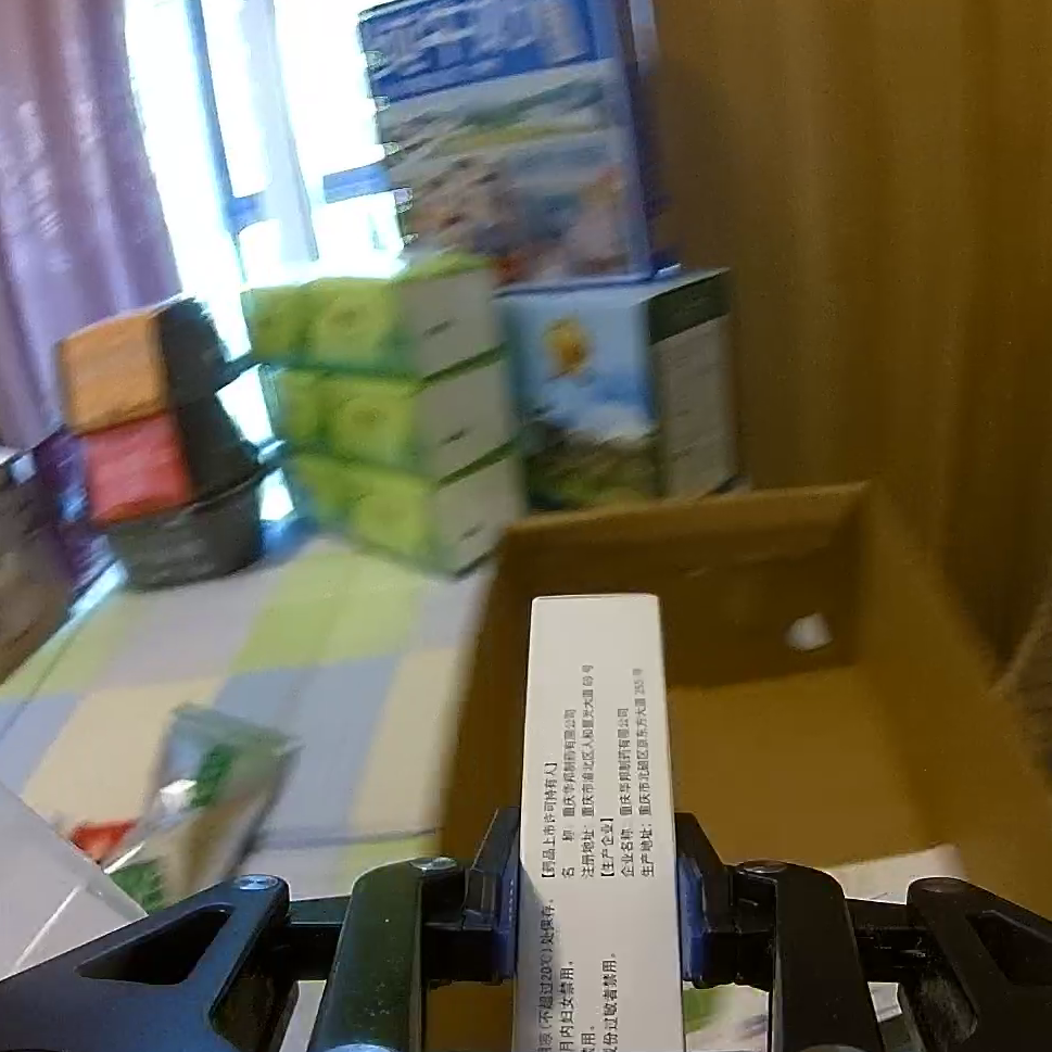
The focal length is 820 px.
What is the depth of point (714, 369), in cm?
65.5
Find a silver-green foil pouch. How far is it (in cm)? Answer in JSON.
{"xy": [206, 798], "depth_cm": 43.6}
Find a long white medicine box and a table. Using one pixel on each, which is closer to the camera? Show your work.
Long white medicine box: pixel (603, 820), depth ≈ 12.3 cm
Table: pixel (337, 635), depth ≈ 62.9 cm
Depths: 12.3 < 62.9
Closer: long white medicine box
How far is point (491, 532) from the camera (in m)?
0.684
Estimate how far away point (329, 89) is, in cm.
145.2
